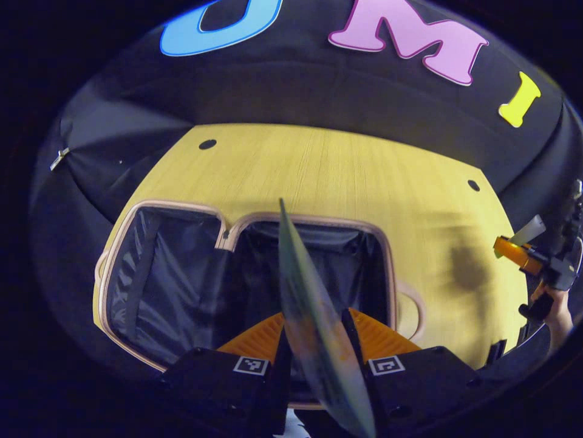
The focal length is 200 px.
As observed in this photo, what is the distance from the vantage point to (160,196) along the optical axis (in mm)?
410

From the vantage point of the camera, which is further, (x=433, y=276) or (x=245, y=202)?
(x=245, y=202)

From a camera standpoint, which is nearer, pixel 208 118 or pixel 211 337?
pixel 211 337

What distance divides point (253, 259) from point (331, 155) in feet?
1.166

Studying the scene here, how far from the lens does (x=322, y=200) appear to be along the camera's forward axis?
393 millimetres

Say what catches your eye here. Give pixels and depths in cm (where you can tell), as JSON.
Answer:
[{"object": "small pale tube", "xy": [529, 230]}, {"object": "open suitcase", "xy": [173, 274], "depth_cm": 25.5}, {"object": "wooden table", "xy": [356, 176], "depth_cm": 43.4}, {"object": "flat skincare sachet", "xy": [307, 304]}]

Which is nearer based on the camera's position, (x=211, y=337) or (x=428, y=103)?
(x=211, y=337)

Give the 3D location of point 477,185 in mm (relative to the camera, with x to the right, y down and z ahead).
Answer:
(615, -135, 418)

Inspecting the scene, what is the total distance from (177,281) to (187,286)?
2.5 cm

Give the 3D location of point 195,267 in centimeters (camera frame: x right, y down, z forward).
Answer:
(-14.5, 7.9, 25.6)

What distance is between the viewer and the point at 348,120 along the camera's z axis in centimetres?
47.3

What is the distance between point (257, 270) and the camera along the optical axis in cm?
30.0

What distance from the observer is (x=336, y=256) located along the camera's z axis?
0.987ft

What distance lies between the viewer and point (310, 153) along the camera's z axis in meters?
0.483

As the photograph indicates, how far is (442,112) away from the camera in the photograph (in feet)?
1.090

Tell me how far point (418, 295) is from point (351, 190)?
0.284 meters

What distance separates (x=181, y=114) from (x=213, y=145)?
217 mm

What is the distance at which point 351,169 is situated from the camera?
0.449 m
